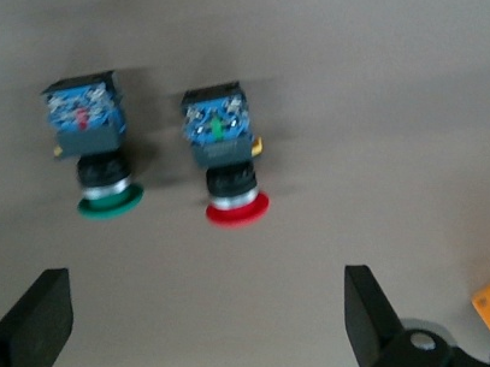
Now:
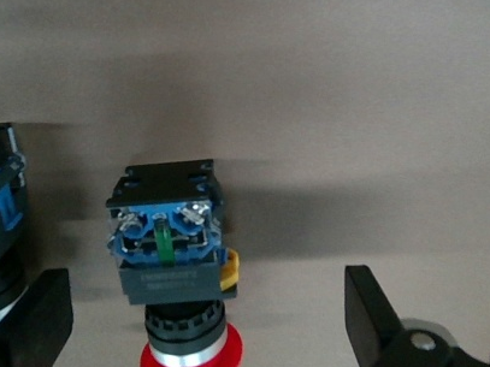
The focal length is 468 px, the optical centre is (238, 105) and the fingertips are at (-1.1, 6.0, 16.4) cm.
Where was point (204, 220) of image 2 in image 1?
[238, 110]
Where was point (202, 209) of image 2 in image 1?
[237, 103]
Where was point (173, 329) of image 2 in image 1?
[225, 181]
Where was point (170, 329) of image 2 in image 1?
[223, 181]
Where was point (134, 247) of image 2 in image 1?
[198, 130]
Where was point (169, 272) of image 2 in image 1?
[220, 145]
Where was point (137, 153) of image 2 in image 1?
[192, 81]
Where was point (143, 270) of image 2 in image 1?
[205, 145]
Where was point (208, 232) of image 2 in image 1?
[241, 117]
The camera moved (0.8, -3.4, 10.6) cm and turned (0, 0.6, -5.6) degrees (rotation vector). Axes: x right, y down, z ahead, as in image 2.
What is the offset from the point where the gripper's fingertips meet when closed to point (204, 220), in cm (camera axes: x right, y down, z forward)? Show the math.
Same point in image 1: (238, 110)
Lens distortion: small
Corrected for the turn = (238, 110) rotated by (0, -0.6, 5.6) degrees = (233, 110)
Parallax in y = 110 - 220 = -110 px
Pixels from centre = 110 - 105 = 5 px
Depth = (focal length * move down - pixels from centre * move ahead) / parallax = (468 * (-3.4) - 5 * 10.6) / (-110) = (-1591.2 - 53) / (-110) = -1644.2 / (-110) = 14.9 cm
Right of the camera = (x - centre x) * depth / focal length = (204 - 238) * 14.9 / 468 = -1.1 cm
Down from the camera = (y - centre y) * depth / focal length = (220 - 105) * 14.9 / 468 = 3.7 cm
Offset = (right, down, depth) - fingertips = (-1.1, 3.7, 14.9) - (-1.1, 6.0, 16.4) = (0.0, -2.3, -1.5) cm
Would the fingertips close on that exact spot? no
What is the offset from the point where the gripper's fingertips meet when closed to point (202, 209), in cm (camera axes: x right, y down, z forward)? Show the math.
Same point in image 1: (237, 103)
Lens distortion: small
Corrected for the turn = (237, 103) rotated by (0, -0.6, 5.6) degrees = (232, 103)
Parallax in y = 103 - 209 = -106 px
Pixels from centre = 103 - 105 = -2 px
Depth = (focal length * move down - pixels from centre * move ahead) / parallax = (468 * (-3.4) - (-2) * 10.6) / (-106) = (-1591.2 - (-21.2)) / (-106) = -1570 / (-106) = 14.8 cm
Right of the camera = (x - centre x) * depth / focal length = (202 - 238) * 14.8 / 468 = -1.1 cm
Down from the camera = (y - centre y) * depth / focal length = (209 - 105) * 14.8 / 468 = 3.3 cm
Offset = (right, down, depth) - fingertips = (-1.1, 3.3, 14.8) - (-1.1, 6.0, 16.4) = (0.0, -2.7, -1.6) cm
Would the fingertips close on that exact spot? no
